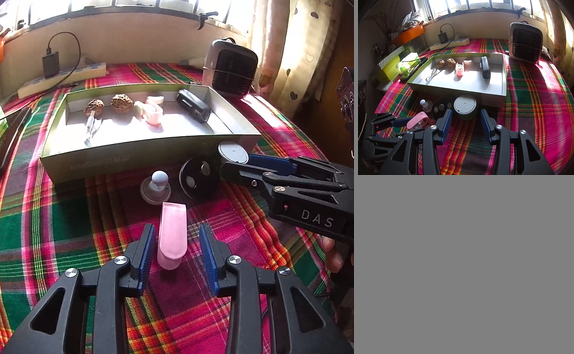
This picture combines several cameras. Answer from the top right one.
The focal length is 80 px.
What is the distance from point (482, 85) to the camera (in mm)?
181

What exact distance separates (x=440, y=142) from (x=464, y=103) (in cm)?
7.0

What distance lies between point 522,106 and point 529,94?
4.0 centimetres

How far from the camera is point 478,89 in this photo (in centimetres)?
17.5

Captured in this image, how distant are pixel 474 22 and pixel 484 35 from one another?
11.8cm

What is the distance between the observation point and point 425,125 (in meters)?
0.14

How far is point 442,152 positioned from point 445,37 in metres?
0.54

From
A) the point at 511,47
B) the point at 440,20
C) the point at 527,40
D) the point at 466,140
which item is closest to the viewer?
the point at 466,140

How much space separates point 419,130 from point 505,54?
34.4cm

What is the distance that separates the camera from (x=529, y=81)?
0.16 metres

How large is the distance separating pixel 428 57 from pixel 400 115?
32.8cm

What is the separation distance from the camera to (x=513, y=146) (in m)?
0.09

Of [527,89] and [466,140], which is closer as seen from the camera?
[466,140]

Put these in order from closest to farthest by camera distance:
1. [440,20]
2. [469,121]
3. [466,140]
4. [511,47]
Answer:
[466,140]
[469,121]
[511,47]
[440,20]

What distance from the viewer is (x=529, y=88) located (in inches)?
5.99

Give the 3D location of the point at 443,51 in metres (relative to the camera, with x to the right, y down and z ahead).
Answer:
(-0.114, -0.200, 0.391)

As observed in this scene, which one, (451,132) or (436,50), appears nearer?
(451,132)

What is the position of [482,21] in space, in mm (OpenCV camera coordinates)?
(106, -427, 373)

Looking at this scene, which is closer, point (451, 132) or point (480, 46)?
point (451, 132)

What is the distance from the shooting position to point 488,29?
40.6 cm

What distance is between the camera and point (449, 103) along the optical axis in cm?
14.1

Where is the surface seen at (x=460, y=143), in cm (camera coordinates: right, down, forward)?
(-0.8, 8.4, 11.0)

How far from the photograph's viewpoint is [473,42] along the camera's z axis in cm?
41.6
